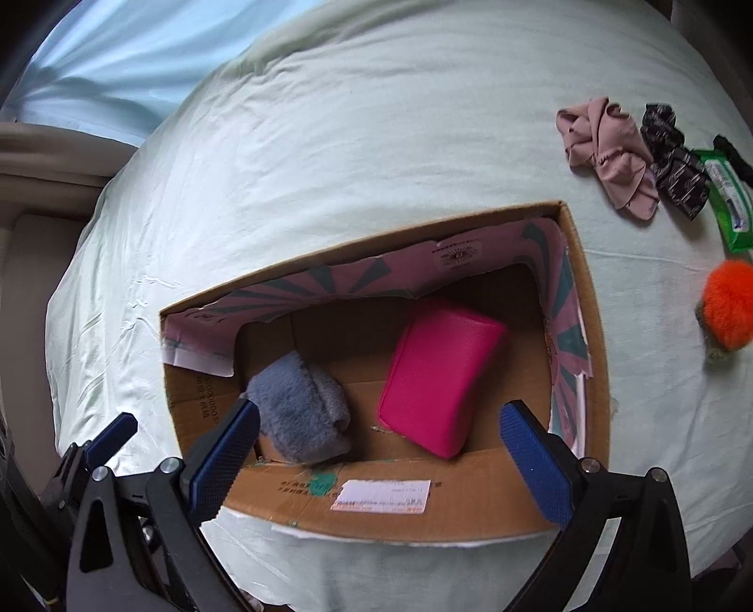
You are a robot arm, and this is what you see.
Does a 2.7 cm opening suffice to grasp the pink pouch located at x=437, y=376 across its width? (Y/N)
N
